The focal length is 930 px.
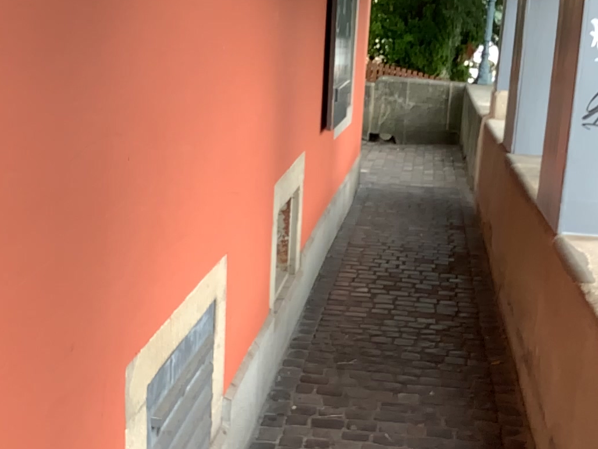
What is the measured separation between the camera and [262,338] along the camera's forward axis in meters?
3.79

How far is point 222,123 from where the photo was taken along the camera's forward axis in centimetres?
245

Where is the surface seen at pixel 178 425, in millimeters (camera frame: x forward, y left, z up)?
(2192, 284, -474)

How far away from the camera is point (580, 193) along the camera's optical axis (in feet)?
10.5

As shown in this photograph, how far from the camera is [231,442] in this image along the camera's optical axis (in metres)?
2.99

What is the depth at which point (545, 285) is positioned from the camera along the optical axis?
3.16 m

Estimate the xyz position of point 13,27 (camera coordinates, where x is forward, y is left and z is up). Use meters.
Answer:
(1.15, 0.34, 0.23)

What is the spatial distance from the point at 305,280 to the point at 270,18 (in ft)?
6.72

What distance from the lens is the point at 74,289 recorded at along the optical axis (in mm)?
1431

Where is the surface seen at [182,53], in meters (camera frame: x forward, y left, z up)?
(1.96, 0.24, 0.35)

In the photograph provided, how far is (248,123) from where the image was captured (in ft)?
9.45

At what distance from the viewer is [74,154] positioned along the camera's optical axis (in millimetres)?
1387

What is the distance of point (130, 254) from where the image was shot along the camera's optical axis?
1.71 metres
